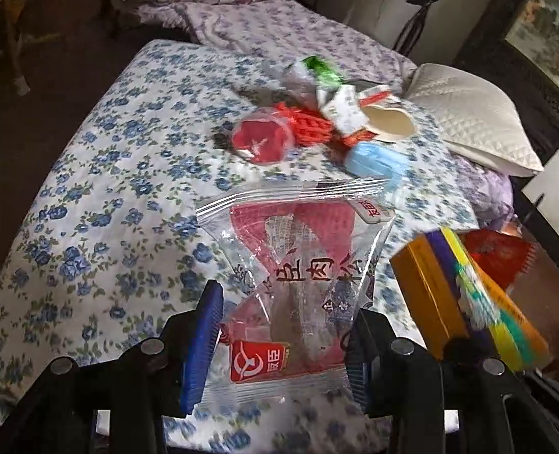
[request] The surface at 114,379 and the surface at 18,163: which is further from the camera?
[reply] the surface at 18,163
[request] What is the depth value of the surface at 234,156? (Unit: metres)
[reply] 0.299m
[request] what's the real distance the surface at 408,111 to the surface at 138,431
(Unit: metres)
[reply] 0.544m
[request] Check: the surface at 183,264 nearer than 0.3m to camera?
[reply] yes
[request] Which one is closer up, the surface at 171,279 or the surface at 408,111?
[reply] the surface at 171,279
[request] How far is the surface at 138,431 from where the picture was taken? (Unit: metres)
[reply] 0.049m
